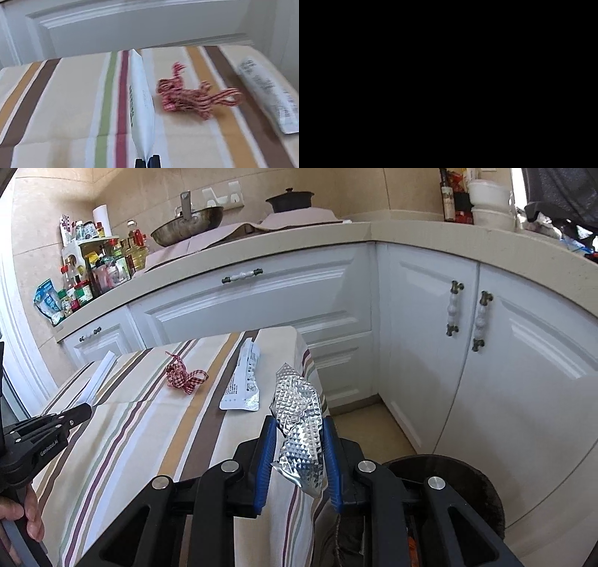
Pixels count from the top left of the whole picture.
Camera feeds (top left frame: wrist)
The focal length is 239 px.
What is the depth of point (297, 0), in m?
0.57
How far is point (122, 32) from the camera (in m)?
0.60
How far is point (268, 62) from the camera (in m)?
0.35
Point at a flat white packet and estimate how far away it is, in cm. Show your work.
Location: (142, 103)
Opposite edges: (128, 106), (152, 105)
Size in the image = √((152 − 128)² + (106 − 105)²) = 24 px
Physical size ≈ 1.4 cm
Distance from the camera = focal length × physical size ÷ size in the image = 239 × 1.4 ÷ 24 = 13.9 cm
